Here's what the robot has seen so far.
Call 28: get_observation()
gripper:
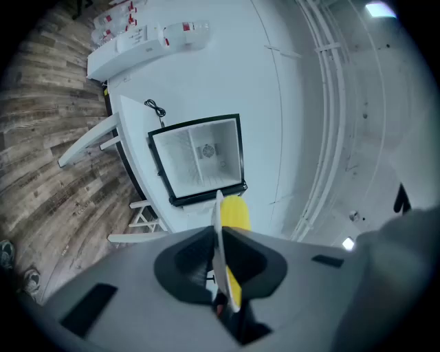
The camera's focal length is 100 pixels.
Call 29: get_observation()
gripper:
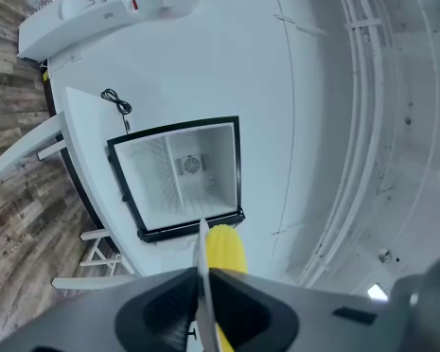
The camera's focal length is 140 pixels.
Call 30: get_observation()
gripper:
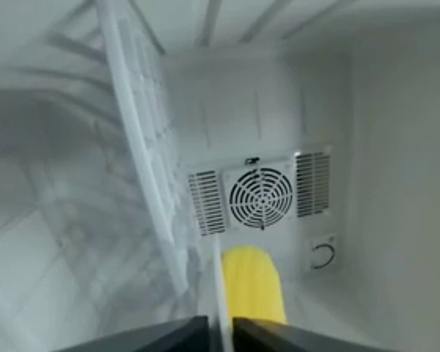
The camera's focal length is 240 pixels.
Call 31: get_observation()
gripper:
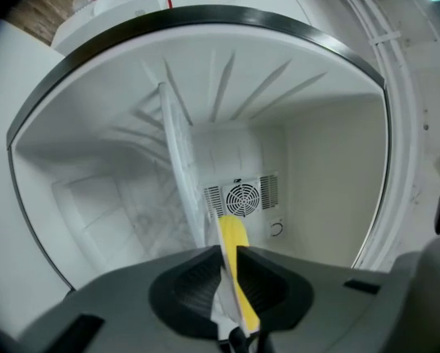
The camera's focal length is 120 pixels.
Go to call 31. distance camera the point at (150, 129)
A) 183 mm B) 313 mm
A

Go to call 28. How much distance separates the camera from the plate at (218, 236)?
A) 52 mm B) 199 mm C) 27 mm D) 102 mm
D

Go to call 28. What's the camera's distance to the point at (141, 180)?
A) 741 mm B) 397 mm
B

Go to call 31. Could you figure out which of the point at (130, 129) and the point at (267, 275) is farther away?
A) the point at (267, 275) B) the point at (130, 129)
B

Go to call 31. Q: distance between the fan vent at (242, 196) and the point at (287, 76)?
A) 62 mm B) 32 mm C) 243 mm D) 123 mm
C

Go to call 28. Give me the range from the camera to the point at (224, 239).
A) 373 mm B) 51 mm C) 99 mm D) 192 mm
C

